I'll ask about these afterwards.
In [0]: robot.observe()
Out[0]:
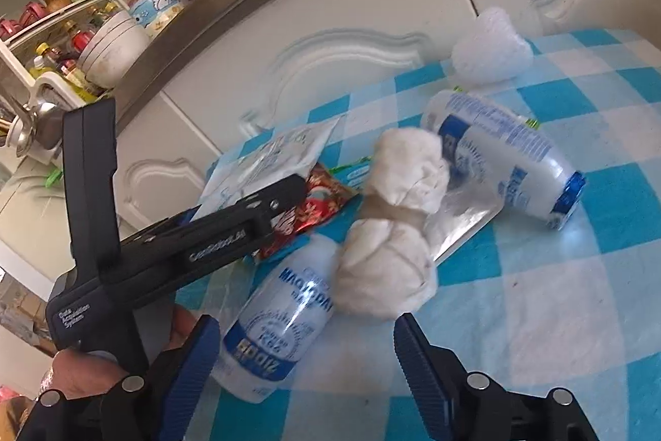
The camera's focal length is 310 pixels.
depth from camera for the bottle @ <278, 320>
Approximately 151 millimetres.

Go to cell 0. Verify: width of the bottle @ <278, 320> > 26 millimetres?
Yes.

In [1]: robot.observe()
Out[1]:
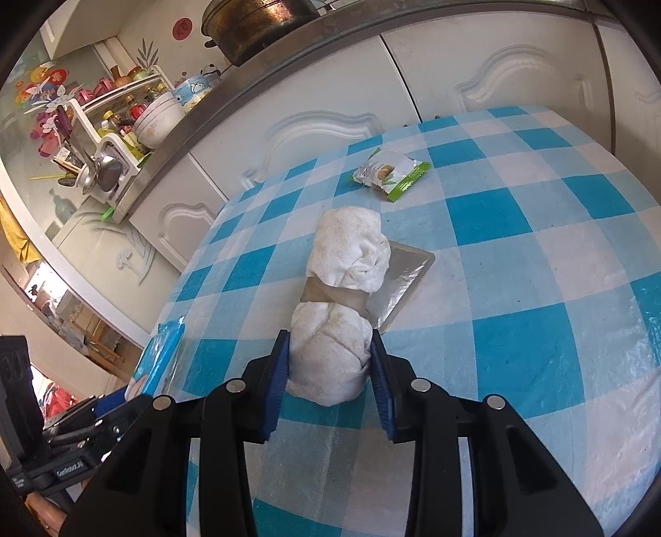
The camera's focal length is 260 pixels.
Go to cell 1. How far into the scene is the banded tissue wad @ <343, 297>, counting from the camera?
Approximately 114 millimetres.

